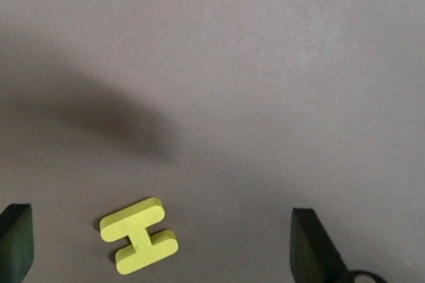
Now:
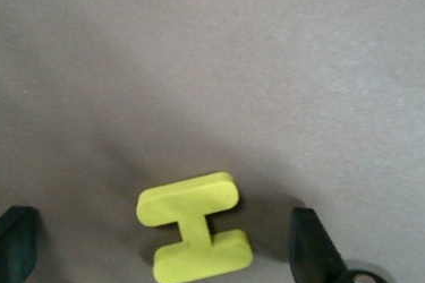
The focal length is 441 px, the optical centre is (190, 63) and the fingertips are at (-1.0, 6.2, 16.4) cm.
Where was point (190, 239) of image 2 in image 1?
[137, 244]
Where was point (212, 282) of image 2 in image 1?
[155, 266]
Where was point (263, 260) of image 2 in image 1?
[185, 247]
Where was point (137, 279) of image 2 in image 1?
[106, 272]
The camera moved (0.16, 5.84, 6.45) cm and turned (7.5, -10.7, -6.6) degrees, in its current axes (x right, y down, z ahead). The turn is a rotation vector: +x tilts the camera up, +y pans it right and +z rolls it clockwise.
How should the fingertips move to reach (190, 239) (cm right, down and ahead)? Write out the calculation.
In image 1: (137, 244)
Lens distortion: small
Without the rotation = (137, 244) rotated by (-7.5, 10.7, 6.6) degrees = (194, 310)
Shift in y = 310 - 239 = 71 px
Pixels from centre = 310 - 63 = 247 px
Depth = (focal length * move down - pixels from centre * move ahead) / shift = (441 * 5.84 - 247 * 6.45) / 71 = (2575.44 - 1593.15) / 71 = 982.29 / 71 = 13.8 cm
Right of the camera = (x - centre x) * depth / focal length = (190 - 190) * 13.8 / 441 = 0.0 cm
Down from the camera = (y - centre y) * depth / focal length = (239 - 63) * 13.8 / 441 = 5.5 cm
Offset = (right, down, depth) - fingertips = (0.0, 5.5, 13.8) - (-1.0, 6.2, 16.4) = (1.0, -0.7, -2.6) cm
Between the fingers? yes
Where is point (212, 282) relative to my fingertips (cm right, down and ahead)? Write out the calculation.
In image 1: (155, 266)
Lens distortion: small
Without the rotation = (155, 266) rotated by (-7.5, 10.7, 6.6) degrees = (210, 339)
Shift in y = 339 - 282 = 57 px
Pixels from centre = 339 - 63 = 276 px
Depth = (focal length * move down - pixels from centre * move ahead) / shift = (441 * 5.84 - 276 * 6.45) / 57 = (2575.44 - 1780.2) / 57 = 795.24 / 57 = 14.0 cm
Right of the camera = (x - centre x) * depth / focal length = (212 - 190) * 14.0 / 441 = 0.7 cm
Down from the camera = (y - centre y) * depth / focal length = (282 - 63) * 14.0 / 441 = 7.0 cm
Offset = (right, down, depth) - fingertips = (0.7, 7.0, 14.0) - (-1.0, 6.2, 16.4) = (1.7, 0.8, -2.4) cm
Between the fingers? yes
